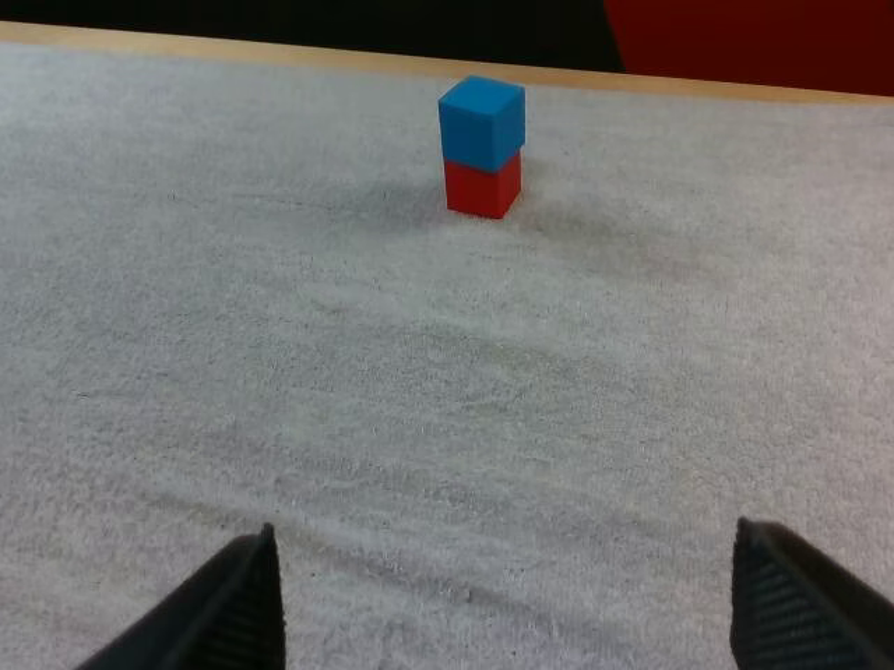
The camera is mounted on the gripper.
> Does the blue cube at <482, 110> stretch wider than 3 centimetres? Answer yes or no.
Yes
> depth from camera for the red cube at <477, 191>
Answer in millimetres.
About 554 millimetres
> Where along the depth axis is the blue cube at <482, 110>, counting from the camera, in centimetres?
About 51.3 centimetres
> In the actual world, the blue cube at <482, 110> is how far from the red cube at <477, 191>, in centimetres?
About 5.8 centimetres
